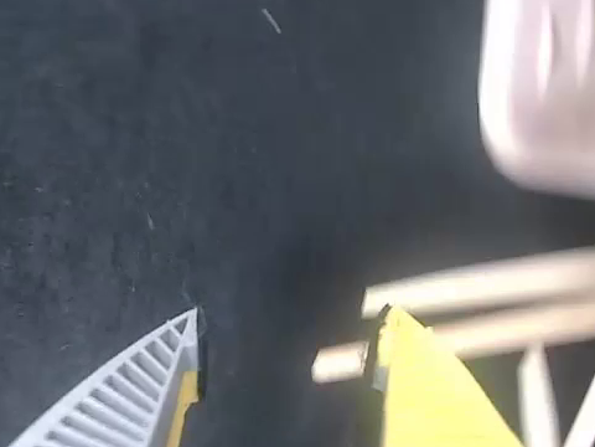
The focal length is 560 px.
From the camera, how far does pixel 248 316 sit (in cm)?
16.3

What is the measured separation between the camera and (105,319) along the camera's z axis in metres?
0.161

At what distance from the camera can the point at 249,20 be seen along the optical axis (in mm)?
162

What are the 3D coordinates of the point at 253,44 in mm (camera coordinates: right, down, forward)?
(-13, -51, 162)

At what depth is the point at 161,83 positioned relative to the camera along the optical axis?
161 millimetres

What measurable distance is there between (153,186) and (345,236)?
0.057 meters

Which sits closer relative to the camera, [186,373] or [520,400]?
[186,373]

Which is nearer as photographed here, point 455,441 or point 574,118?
point 455,441

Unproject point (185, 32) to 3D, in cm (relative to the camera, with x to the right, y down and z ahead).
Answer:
(-3.2, -5.4, 16.1)

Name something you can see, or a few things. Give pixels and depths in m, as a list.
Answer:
- paired chopsticks (524, 301): 0.168 m
- basket (581, 78): 0.167 m

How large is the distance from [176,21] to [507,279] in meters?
0.121

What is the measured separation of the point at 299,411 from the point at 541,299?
0.254 ft

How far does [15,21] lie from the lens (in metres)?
0.159

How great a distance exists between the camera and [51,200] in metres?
0.160

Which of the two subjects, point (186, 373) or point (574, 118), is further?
point (574, 118)

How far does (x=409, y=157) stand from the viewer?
0.166 metres

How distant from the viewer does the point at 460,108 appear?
0.166 meters

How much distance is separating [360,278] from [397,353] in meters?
0.052
